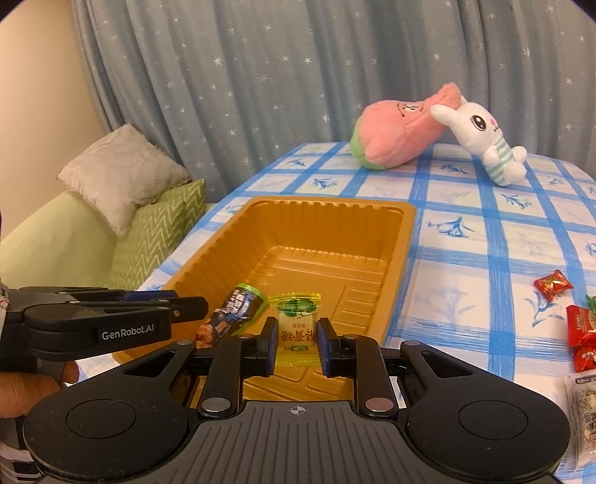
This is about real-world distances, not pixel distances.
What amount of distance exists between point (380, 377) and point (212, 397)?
44mm

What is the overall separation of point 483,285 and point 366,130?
34.3 centimetres

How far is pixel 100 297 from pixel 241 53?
831 mm

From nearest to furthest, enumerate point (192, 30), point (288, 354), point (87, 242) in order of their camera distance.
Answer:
1. point (288, 354)
2. point (192, 30)
3. point (87, 242)

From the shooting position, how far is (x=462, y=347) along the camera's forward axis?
20.7cm

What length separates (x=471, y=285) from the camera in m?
0.26

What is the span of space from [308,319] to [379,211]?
0.20 meters

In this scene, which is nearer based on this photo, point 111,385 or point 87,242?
point 111,385

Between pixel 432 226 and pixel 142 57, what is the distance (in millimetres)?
1203

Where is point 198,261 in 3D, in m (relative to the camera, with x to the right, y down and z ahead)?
(-0.107, 0.005, 0.290)

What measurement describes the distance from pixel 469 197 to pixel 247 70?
73.0 centimetres

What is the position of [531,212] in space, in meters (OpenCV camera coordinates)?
(0.362, -0.071, 0.313)

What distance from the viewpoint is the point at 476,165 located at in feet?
1.53

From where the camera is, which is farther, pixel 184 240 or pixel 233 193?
pixel 233 193

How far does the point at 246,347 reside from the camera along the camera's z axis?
94 mm

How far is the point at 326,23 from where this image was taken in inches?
21.28

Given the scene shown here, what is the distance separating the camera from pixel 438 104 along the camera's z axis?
37.0 cm

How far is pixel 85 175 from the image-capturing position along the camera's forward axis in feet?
2.68

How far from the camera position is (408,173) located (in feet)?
1.58

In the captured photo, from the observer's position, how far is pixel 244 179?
0.99 m

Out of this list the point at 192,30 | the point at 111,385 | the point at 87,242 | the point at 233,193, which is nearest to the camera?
the point at 111,385

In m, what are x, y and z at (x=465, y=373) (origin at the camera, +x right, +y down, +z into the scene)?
(0.049, 0.034, 0.066)

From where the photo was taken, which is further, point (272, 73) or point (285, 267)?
point (272, 73)
